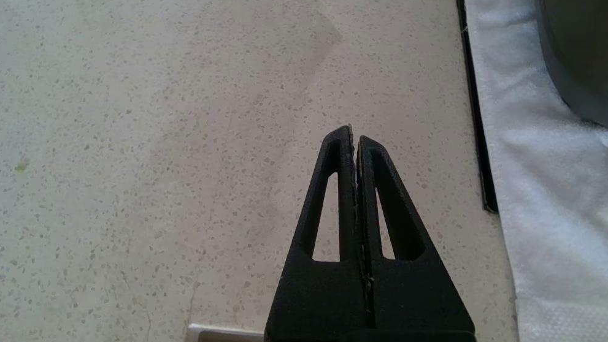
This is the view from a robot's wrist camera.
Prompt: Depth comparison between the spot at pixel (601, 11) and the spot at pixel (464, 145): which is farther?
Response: the spot at pixel (464, 145)

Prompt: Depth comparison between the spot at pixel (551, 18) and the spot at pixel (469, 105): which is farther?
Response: the spot at pixel (469, 105)

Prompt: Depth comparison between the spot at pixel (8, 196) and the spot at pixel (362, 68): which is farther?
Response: the spot at pixel (362, 68)

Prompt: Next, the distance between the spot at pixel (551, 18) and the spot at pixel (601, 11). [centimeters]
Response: about 3.0 cm

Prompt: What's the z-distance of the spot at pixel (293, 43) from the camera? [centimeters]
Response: about 35.7 cm

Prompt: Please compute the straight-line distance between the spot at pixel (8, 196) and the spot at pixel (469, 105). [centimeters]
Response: about 35.7 cm

